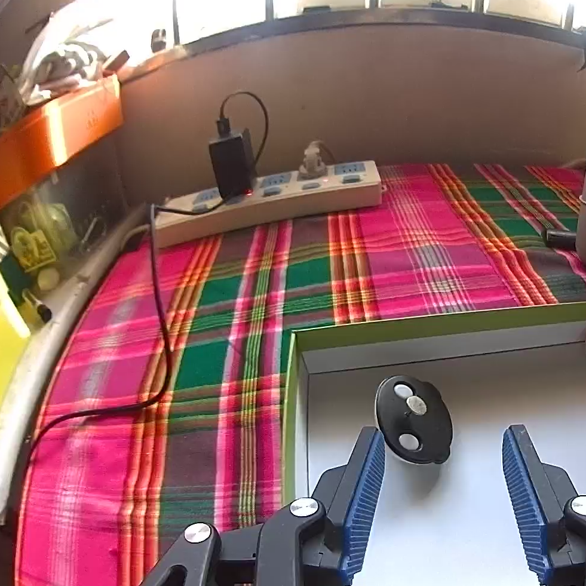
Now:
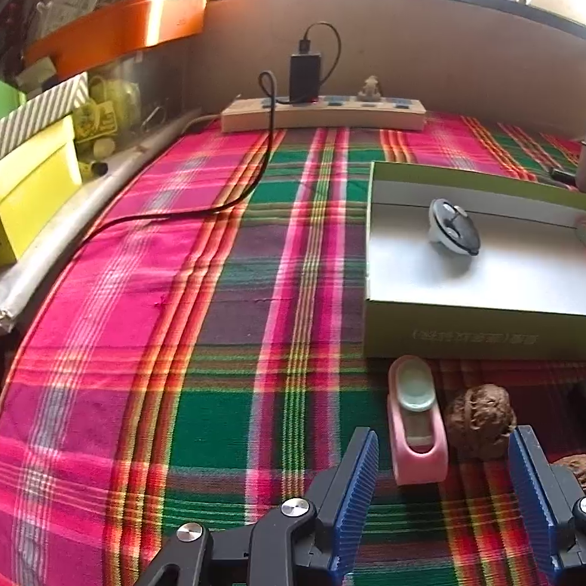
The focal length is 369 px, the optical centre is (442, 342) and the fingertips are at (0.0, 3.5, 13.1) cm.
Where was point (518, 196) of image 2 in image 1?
[501, 328]
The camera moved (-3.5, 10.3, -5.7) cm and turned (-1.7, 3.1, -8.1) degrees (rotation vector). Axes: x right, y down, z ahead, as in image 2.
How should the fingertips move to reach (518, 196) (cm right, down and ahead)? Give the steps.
Same point in image 1: (501, 328)
Lens distortion: too large to triangulate
Depth by eye ≈ 26.5 cm
Right of the camera ≈ 5.9 cm
Down from the camera ≈ -11.2 cm
Offset = (right, down, depth) - fingertips = (5.9, -11.2, 26.5) - (0.0, 3.5, 13.1) = (5.9, -14.7, 13.4) cm
Is that point where the fingertips would close? no
